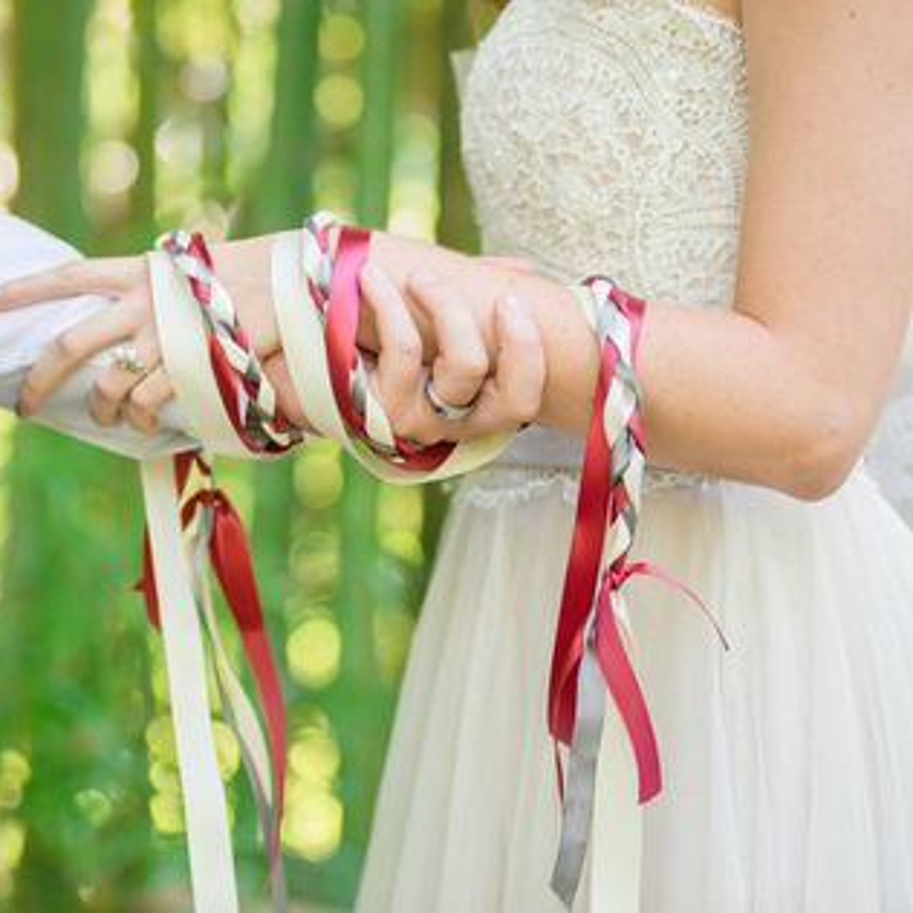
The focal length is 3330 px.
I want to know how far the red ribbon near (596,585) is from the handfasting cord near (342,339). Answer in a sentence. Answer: The distance is about 0.5 ft.
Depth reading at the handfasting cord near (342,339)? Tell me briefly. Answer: Looks like 5.1 ft.
